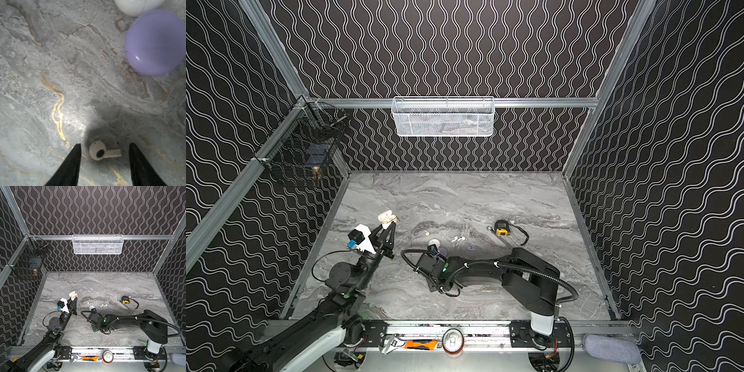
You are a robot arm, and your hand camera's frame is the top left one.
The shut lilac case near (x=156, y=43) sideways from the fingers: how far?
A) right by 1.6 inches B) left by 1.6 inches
A) right by 1.6 inches
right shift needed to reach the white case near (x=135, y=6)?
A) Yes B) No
A) Yes
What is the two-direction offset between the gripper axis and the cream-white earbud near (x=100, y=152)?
left by 0.1 inches / down by 0.3 inches
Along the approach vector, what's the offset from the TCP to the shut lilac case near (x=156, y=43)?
0.9 inches
